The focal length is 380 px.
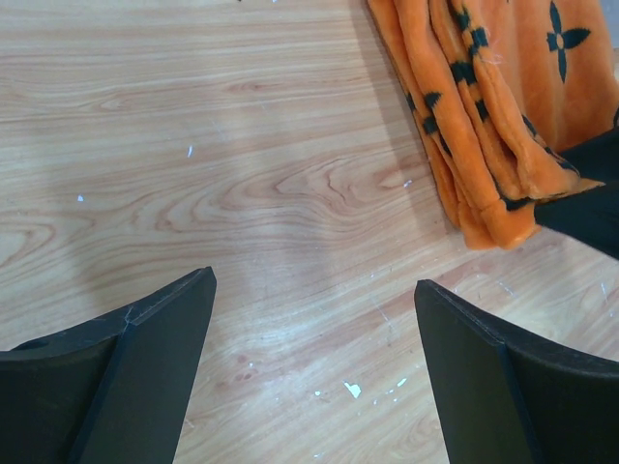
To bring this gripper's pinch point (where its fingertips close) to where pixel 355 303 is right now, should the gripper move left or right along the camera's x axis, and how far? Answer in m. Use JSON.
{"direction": "right", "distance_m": 0.029}

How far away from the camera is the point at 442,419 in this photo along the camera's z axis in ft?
0.38

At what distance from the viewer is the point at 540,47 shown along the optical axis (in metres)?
0.29

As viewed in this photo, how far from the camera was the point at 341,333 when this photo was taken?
261mm

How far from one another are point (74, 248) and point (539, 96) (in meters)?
0.34

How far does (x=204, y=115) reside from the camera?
9.09 inches

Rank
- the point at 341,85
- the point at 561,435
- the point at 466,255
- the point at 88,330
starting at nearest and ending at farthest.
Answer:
the point at 561,435 < the point at 88,330 < the point at 341,85 < the point at 466,255

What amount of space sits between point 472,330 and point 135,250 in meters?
0.18

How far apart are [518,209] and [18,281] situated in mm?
302

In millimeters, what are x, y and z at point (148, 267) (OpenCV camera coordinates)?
(-93, 18, 210)

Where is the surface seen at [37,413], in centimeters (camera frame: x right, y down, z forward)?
(-4.4, 2.8, 5.8)

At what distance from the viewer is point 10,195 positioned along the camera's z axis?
0.18 m

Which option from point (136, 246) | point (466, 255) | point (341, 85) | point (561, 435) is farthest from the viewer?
point (466, 255)

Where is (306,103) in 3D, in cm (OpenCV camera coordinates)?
(-0.6, -9.2, 26.4)

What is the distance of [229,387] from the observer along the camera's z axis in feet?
0.73

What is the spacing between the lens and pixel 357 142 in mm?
280

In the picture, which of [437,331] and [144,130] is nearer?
[437,331]

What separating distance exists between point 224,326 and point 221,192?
81mm

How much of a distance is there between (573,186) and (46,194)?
1.033 feet

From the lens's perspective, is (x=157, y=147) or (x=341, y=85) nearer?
(x=157, y=147)

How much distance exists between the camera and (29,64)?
0.19m

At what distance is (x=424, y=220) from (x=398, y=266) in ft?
0.15

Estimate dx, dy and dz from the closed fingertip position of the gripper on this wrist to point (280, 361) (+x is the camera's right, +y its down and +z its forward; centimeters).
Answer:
(-2.1, 6.1, 9.0)

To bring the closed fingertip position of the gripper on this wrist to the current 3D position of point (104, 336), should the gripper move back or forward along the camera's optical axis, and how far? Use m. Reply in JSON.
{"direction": "back", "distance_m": 0.069}

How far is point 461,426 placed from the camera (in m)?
0.10

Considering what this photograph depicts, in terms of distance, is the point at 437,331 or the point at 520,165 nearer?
the point at 437,331

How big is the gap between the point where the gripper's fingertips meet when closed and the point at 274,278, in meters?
0.10
